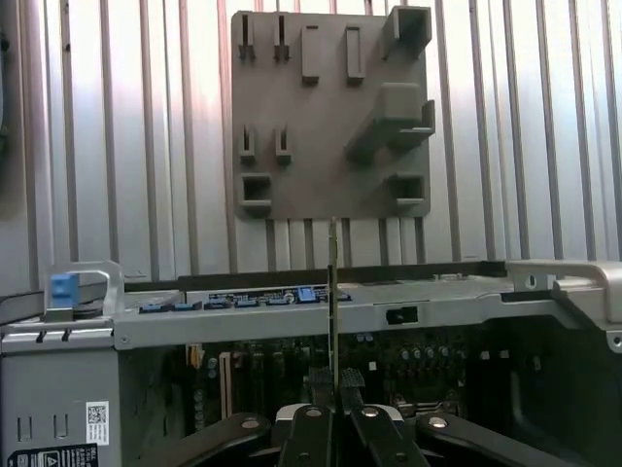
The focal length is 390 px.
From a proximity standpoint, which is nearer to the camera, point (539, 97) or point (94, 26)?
point (94, 26)

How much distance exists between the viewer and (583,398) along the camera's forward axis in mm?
302

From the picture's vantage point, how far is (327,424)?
103 mm

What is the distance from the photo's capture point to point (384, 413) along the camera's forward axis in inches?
4.33

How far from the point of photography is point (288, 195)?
15.70 inches

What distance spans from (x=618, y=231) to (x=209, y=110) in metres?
0.473

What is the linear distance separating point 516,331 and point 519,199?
0.474 ft

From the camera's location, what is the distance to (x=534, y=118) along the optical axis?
429 millimetres

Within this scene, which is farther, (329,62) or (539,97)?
(539,97)

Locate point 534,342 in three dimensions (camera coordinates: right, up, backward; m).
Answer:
(0.211, -0.097, -0.358)

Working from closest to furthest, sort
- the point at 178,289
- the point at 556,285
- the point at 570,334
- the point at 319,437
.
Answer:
the point at 319,437 < the point at 556,285 < the point at 570,334 < the point at 178,289

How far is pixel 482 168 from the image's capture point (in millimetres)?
423

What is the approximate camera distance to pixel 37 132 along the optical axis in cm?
38.6

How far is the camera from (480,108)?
0.425m

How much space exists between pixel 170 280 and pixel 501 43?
1.464ft

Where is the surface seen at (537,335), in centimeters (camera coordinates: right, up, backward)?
(21.1, -8.9, -35.3)

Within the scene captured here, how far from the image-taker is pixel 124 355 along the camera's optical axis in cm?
23.7

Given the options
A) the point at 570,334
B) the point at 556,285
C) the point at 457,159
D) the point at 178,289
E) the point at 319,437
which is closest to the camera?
the point at 319,437

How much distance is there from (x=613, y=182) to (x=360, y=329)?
1.287 ft

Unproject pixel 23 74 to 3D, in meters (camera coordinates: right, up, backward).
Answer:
(-0.292, 0.168, -0.389)

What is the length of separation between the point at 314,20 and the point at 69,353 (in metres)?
0.378

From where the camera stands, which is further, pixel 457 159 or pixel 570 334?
pixel 457 159

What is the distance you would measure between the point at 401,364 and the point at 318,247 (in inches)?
5.72
